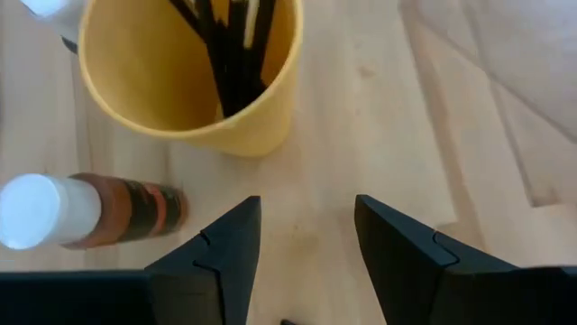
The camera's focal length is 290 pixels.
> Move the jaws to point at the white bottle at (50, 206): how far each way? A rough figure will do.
9 cm left, 0 cm up.
